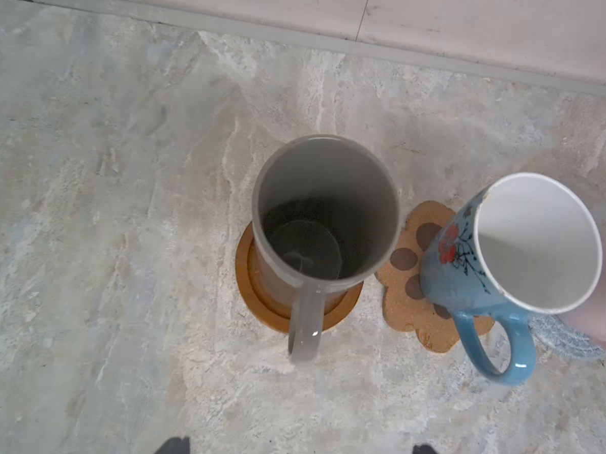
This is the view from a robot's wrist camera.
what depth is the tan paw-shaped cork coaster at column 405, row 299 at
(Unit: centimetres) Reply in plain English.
Depth: 29.2 centimetres.
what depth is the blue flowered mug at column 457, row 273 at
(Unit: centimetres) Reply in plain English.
Depth: 22.4 centimetres.
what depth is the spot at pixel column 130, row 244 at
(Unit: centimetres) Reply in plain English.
Depth: 28.5 centimetres.
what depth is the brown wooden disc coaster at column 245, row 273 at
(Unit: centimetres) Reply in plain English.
Depth: 27.8 centimetres.
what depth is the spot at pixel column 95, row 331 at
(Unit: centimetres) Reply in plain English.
Depth: 26.2 centimetres.
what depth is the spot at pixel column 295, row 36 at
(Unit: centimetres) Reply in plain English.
Depth: 37.0 centimetres.
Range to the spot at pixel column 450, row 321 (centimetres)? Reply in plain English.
Depth: 29.1 centimetres.
